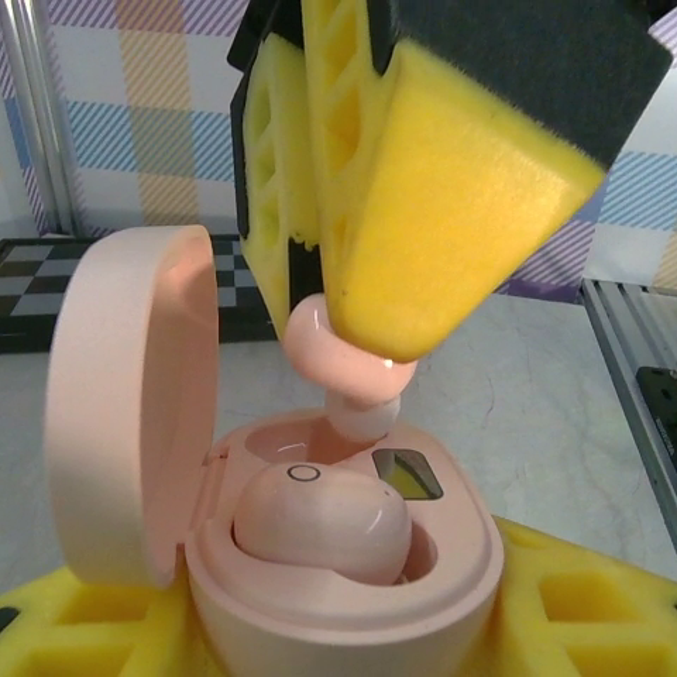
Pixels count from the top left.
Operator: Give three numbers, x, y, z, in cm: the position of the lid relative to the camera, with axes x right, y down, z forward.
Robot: (-1.7, 0.4, 4.5)
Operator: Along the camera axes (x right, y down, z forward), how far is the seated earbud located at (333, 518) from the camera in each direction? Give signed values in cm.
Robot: (-0.1, 1.9, 5.9)
